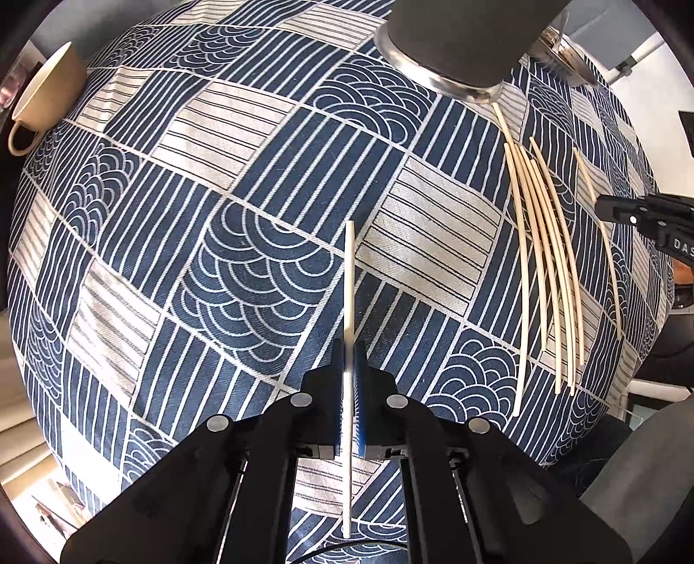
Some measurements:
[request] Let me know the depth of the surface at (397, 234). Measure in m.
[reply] 0.146
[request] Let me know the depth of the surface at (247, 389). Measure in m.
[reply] 0.132
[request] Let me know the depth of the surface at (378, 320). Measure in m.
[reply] 0.143
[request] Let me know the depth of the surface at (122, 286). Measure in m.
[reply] 0.123
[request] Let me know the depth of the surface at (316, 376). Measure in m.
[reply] 0.094
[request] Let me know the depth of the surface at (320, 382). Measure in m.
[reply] 0.091
